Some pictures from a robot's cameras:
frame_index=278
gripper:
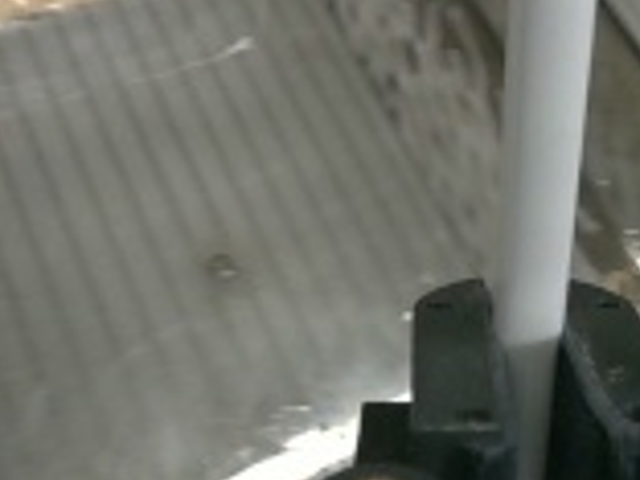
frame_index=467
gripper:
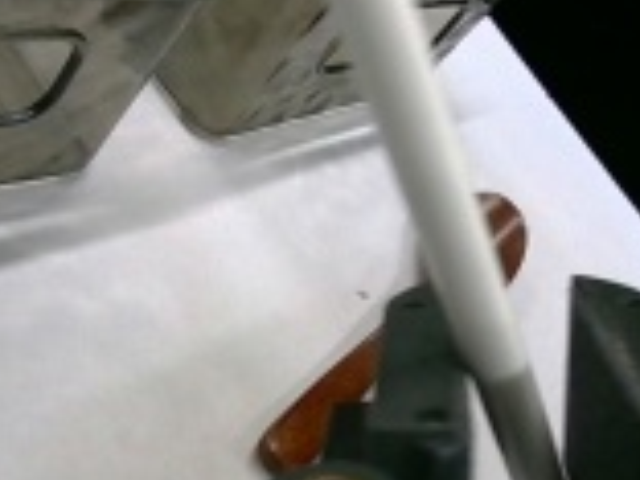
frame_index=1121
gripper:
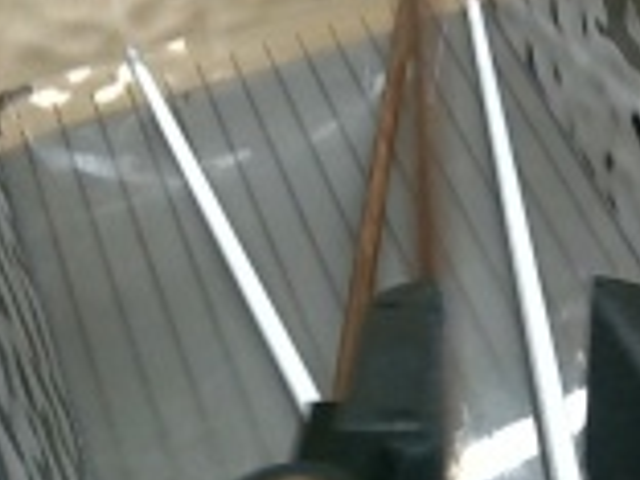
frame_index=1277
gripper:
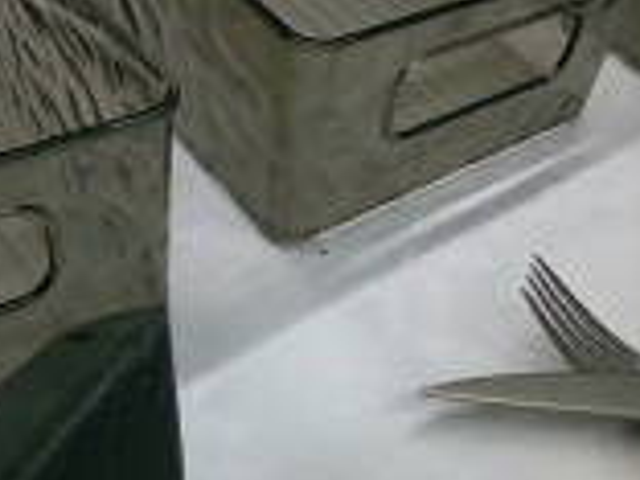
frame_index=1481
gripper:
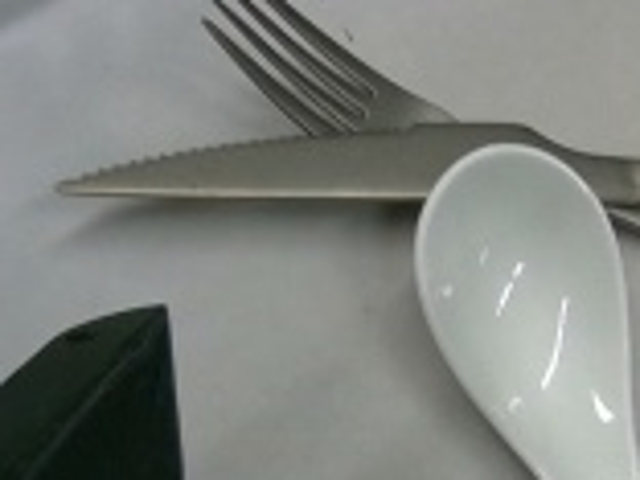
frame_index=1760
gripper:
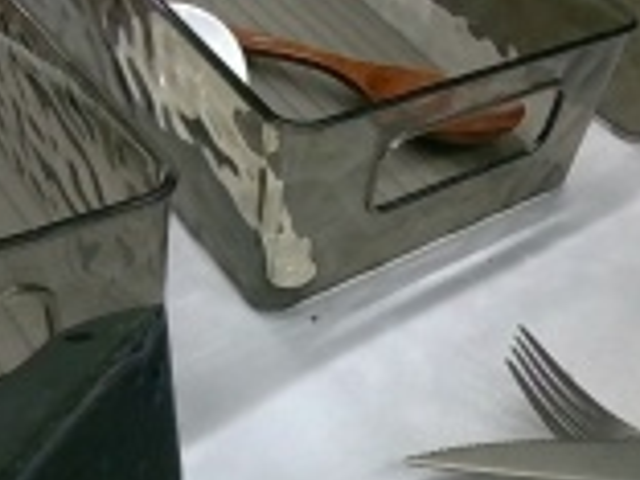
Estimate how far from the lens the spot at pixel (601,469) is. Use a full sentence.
The distance between the camera and the spot at pixel (601,469) comes out to 25.1 cm.

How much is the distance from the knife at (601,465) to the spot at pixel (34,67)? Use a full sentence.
A string stretched from the knife at (601,465) to the spot at pixel (34,67) would measure 20.0 cm.

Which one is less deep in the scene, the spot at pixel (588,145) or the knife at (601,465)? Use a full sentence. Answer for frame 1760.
Weighing the spot at pixel (588,145) against the knife at (601,465) for camera distance, the nearer is the knife at (601,465).

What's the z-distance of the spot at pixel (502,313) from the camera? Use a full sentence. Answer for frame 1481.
The camera is separated from the spot at pixel (502,313) by 17.0 cm.

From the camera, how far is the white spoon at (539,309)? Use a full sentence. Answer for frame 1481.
Relative to the camera, the white spoon at (539,309) sits at a depth of 17.0 cm.

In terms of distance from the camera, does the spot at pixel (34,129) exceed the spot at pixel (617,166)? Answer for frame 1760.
no

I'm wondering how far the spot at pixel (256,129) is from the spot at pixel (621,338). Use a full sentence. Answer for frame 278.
The Euclidean distance from the spot at pixel (621,338) to the spot at pixel (256,129) measures 21.8 cm.

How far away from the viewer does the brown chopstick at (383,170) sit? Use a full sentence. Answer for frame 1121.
The depth of the brown chopstick at (383,170) is 24.2 cm.

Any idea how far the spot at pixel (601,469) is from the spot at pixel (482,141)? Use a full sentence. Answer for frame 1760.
The spot at pixel (482,141) lies at a distance from the spot at pixel (601,469) of about 14.9 cm.

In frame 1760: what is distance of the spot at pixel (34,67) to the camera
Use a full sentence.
The depth of the spot at pixel (34,67) is 27.0 cm.

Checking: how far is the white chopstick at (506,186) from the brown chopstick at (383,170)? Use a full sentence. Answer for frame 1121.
Taking depth into account, the white chopstick at (506,186) and the brown chopstick at (383,170) are 3.4 cm apart.

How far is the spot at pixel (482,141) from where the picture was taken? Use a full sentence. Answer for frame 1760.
The spot at pixel (482,141) sits 35.3 cm from the camera.

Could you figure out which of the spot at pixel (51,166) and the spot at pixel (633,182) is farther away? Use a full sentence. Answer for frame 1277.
Of the spot at pixel (51,166) and the spot at pixel (633,182), the one sitting further away is the spot at pixel (633,182).

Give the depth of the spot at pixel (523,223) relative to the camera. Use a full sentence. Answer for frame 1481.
The spot at pixel (523,223) lies at roughly 17.3 cm from the camera.

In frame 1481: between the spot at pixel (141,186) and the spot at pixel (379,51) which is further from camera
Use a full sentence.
Of the spot at pixel (141,186) and the spot at pixel (379,51), the one farther from the camera is the spot at pixel (379,51).

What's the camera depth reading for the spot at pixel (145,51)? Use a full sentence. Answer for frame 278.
Relative to the camera, the spot at pixel (145,51) sits at a depth of 30.8 cm.

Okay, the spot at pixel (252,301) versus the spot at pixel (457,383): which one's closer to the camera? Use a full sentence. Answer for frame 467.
Between the spot at pixel (252,301) and the spot at pixel (457,383), the one closer to the camera is the spot at pixel (457,383).

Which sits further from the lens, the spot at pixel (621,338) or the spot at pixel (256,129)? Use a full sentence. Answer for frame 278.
Of the spot at pixel (256,129) and the spot at pixel (621,338), the more distant from the viewpoint is the spot at pixel (256,129).

